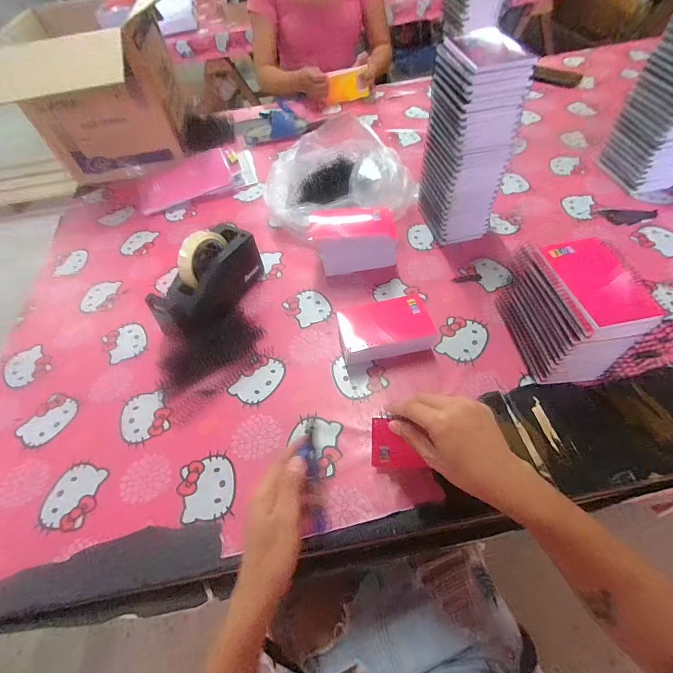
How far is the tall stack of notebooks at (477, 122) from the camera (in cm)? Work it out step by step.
Opposite edges: (492, 27), (447, 245)
Physical size ≈ 37.6 cm
Apparent size = √((492 - 447)² + (245 - 27)²) = 223 px
Focal length ≈ 360 px
Distance = focal length × physical size / apparent size = 360 × 37.6 / 223 = 60.7 cm
